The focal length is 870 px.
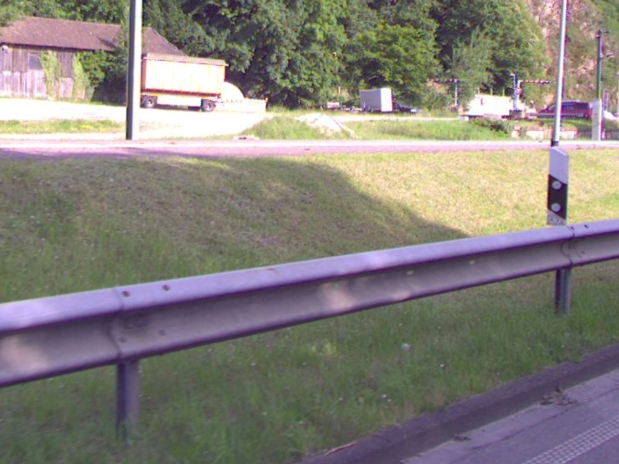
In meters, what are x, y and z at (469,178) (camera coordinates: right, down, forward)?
(2.23, -0.76, 13.07)

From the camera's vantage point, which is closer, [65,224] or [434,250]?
[65,224]

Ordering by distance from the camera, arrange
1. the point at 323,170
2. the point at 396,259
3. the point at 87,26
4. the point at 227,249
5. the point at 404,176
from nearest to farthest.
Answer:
the point at 227,249, the point at 396,259, the point at 323,170, the point at 404,176, the point at 87,26

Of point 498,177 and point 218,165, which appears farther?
point 498,177

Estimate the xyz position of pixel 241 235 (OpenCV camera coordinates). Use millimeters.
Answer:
(-616, 39, 7846)

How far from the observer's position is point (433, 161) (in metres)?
13.3

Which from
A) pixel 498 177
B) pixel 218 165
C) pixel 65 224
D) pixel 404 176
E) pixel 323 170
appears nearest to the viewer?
pixel 65 224

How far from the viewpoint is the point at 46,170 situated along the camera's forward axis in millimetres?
7461

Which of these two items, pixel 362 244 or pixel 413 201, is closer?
pixel 362 244

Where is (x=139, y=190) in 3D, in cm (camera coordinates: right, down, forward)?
(-154, -35, 776)

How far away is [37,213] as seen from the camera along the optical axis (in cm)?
667

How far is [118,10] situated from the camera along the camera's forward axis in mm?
71076

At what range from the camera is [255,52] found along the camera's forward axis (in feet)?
252

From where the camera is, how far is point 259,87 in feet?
259

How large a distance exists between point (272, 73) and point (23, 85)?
76.8 feet

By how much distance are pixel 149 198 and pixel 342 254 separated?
194 cm

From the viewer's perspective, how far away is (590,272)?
867 cm

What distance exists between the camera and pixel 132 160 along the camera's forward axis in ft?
28.1

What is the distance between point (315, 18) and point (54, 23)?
2504 cm

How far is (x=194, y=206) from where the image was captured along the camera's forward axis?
803 cm

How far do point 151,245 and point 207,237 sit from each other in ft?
2.67

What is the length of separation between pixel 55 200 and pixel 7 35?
54669 millimetres

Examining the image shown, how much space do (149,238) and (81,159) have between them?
1.70 m
